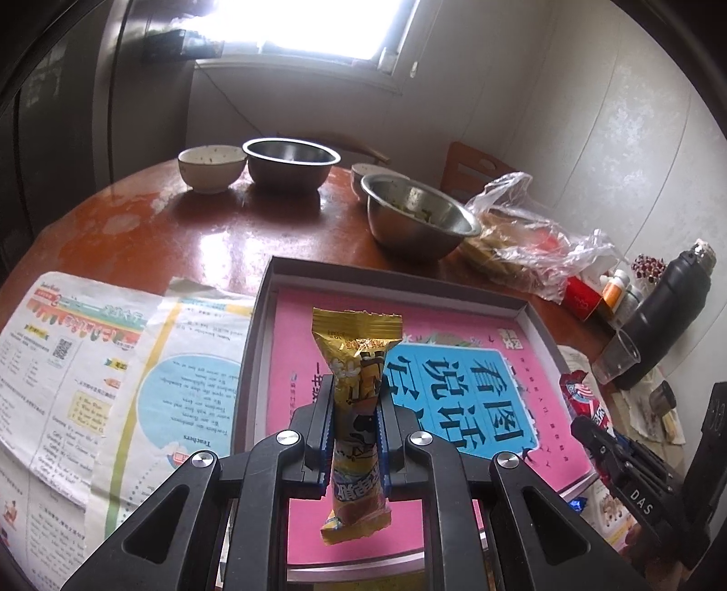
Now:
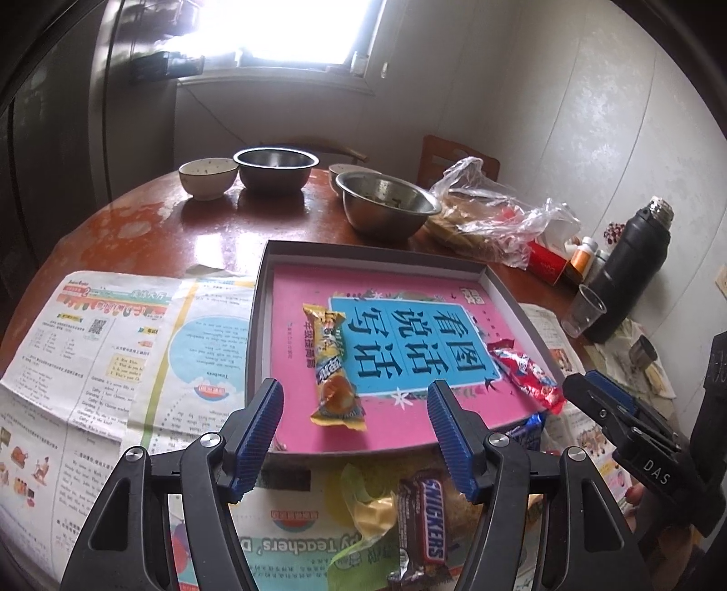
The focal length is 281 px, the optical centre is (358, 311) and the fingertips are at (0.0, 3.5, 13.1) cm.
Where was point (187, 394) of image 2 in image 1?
[159, 464]
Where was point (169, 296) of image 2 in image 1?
[145, 319]
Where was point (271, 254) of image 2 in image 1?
[275, 274]
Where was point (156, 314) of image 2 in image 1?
[127, 343]
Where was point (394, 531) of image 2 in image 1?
out of view
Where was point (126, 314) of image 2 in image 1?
[93, 338]
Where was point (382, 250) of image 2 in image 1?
[412, 277]
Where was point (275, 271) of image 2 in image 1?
[279, 296]
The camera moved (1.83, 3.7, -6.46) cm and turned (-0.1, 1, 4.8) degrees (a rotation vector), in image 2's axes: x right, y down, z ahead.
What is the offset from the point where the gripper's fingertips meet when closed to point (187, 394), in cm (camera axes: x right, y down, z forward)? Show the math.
Match in image 1: (159, 464)
Lens distortion: too large to triangulate
Depth ≈ 18.2 cm
Right of the camera ≈ -13.2 cm
Down from the camera ≈ 6.4 cm
From the fingertips = (right, down, depth) − fingertips = (-13.2, 6.4, 18.2) − (0.0, 3.5, 13.1) = (-13.2, 2.9, 5.1) cm
Between the fingers? no
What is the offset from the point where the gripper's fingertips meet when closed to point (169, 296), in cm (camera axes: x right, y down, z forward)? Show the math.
Match in image 1: (145, 319)
Lens distortion: too large to triangulate
Depth ≈ 24.9 cm
Right of the camera ≈ -19.9 cm
Down from the camera ≈ -1.6 cm
From the fingertips = (right, down, depth) − fingertips = (-19.9, -1.6, 24.9) − (0.0, 3.5, 13.1) = (-19.9, -5.1, 11.8) cm
Between the fingers? no
